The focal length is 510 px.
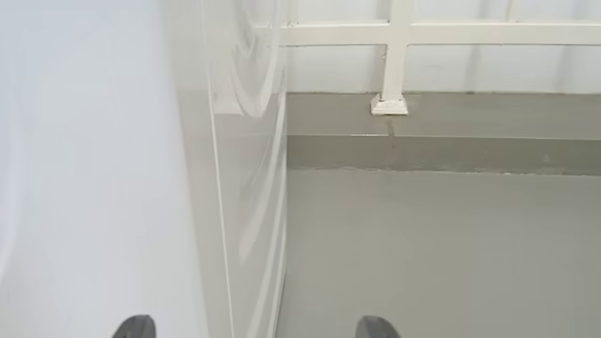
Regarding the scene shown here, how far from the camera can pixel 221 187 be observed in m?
0.277

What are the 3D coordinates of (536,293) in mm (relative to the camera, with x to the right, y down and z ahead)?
(337, 178, 745)

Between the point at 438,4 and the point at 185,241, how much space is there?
1.085 metres

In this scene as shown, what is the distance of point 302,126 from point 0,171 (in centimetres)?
92.7

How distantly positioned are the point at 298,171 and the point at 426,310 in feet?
1.571

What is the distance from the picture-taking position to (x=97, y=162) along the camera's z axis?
21.4cm

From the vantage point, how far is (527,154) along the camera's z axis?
107.4cm

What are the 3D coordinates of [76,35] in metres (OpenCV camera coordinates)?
(-0.083, -0.049, 0.192)

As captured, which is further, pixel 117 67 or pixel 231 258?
pixel 231 258

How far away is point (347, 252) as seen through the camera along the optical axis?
2.730 ft

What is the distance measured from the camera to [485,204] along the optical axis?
0.979 metres

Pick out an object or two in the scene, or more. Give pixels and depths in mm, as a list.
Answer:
- white railing [506, 33]: 1128 mm
- washing machine [74, 137]: 210 mm

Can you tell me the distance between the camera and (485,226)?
0.912 metres

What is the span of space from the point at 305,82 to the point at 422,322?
74.8 cm

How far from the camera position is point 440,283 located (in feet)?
2.511

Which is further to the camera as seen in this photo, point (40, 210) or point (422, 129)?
point (422, 129)

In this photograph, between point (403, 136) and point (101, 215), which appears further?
point (403, 136)

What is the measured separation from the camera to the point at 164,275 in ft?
0.785
